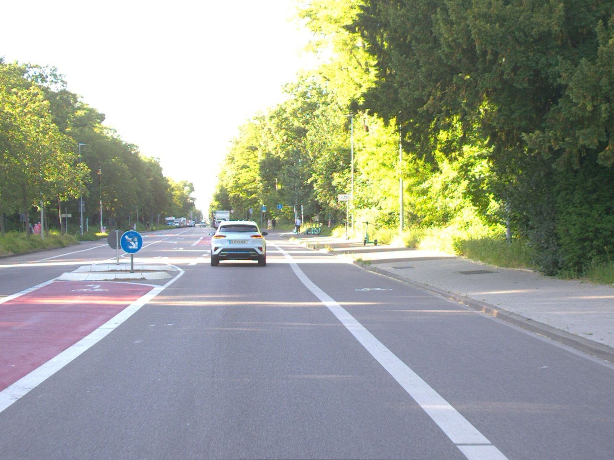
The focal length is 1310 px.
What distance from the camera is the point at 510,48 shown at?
948 inches

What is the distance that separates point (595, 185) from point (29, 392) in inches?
711

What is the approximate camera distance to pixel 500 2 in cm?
2563

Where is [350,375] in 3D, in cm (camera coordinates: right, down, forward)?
(42, 139, 1264)

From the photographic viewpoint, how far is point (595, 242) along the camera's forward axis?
27.1 m

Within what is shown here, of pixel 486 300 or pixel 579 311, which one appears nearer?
pixel 579 311

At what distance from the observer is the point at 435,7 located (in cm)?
2572

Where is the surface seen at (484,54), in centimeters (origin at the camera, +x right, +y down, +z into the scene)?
(340, -334, 2523)

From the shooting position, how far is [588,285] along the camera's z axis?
2478 cm

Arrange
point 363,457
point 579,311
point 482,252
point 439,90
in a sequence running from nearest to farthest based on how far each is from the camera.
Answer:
point 363,457 → point 579,311 → point 439,90 → point 482,252

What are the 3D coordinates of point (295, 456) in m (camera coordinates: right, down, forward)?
(-0.07, 1.42, 8.31)

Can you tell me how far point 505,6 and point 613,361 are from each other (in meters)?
13.3

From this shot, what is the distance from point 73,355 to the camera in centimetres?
1451

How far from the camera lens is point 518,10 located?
79.6 ft

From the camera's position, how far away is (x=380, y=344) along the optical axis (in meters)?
15.7

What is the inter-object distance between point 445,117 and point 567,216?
3.37m

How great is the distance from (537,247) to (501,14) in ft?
36.6

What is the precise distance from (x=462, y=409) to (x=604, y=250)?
56.6ft

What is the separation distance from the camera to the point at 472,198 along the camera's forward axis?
48003mm

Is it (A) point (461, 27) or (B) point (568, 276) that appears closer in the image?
(A) point (461, 27)

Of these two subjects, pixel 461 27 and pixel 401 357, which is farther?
pixel 461 27

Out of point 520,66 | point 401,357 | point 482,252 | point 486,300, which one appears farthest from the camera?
point 482,252

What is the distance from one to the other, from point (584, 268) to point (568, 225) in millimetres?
988
